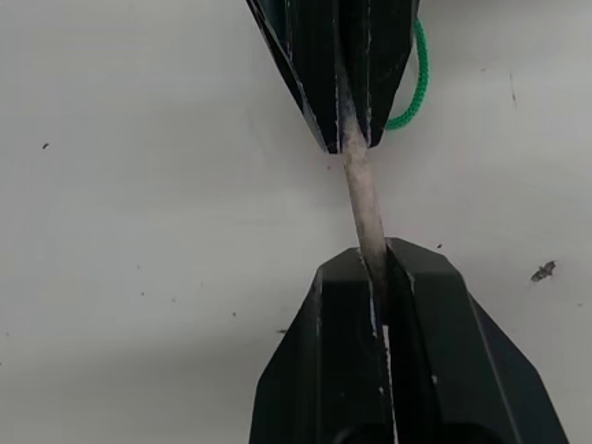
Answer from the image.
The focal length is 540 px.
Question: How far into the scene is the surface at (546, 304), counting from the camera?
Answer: That's 0.117 meters.

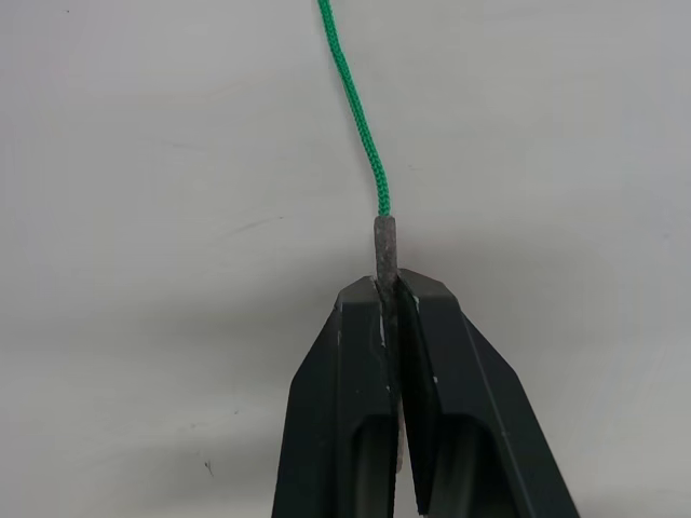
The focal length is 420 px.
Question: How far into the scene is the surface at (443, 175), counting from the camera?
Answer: That's 0.103 meters.

